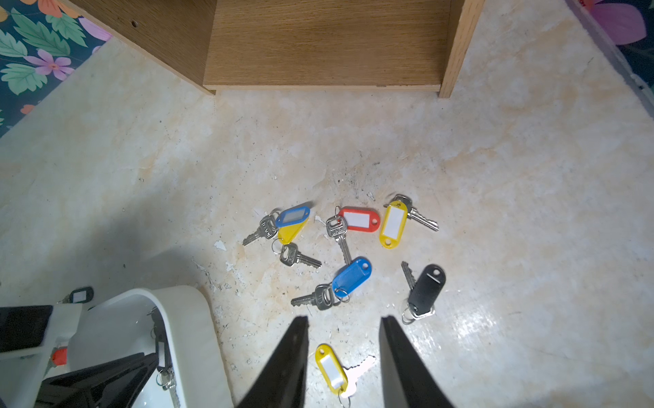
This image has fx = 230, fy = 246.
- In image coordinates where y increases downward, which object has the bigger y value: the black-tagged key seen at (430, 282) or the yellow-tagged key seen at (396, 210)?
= the black-tagged key
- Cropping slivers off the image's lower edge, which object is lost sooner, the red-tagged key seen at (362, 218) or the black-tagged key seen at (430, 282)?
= the black-tagged key
